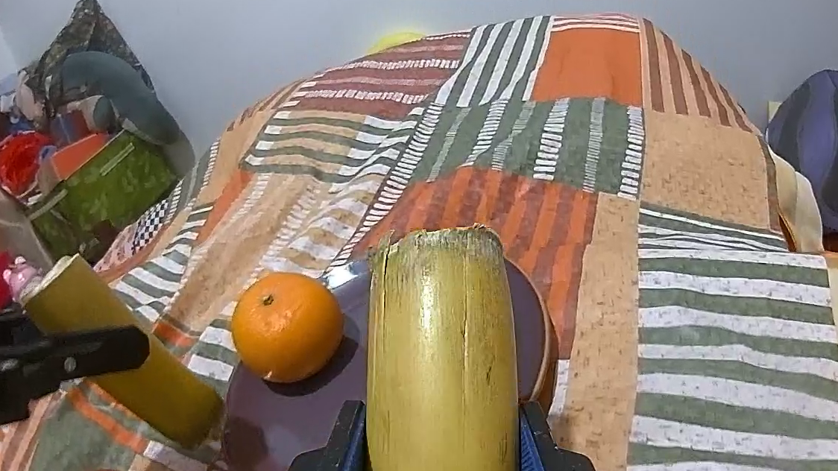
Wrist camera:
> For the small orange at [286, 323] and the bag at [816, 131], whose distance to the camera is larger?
bag
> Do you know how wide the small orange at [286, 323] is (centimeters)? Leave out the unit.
6.5
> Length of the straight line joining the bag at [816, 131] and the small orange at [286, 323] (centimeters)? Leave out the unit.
130.1
